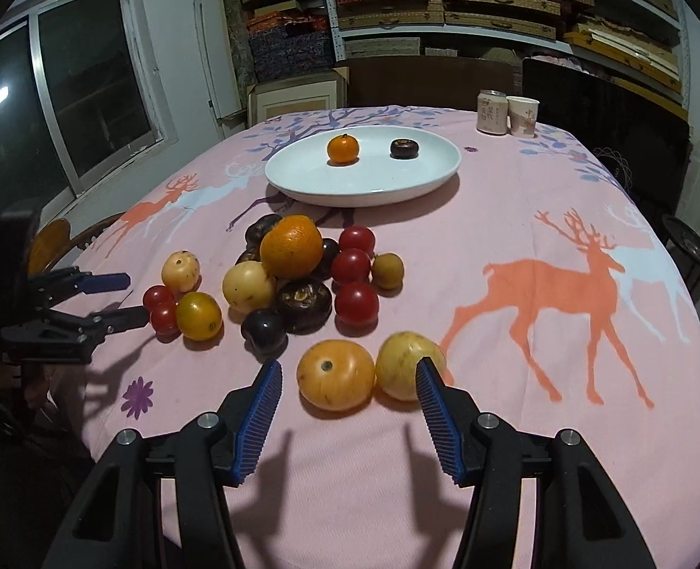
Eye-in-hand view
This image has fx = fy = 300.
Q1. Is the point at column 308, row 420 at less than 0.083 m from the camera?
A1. nope

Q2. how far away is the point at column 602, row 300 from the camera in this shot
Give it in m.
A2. 0.182 m

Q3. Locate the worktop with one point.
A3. column 516, row 250

